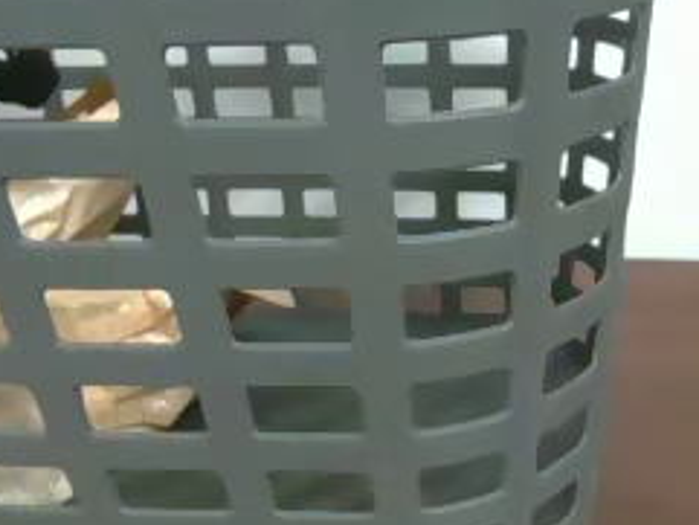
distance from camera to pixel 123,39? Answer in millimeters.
~151 millimeters.

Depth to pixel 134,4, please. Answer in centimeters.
~14.9 centimeters.

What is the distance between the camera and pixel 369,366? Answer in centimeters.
~18.3 centimeters.

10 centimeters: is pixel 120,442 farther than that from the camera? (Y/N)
Y.

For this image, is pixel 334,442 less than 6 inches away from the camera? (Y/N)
N.

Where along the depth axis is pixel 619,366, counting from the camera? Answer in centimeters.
~47.1 centimeters.

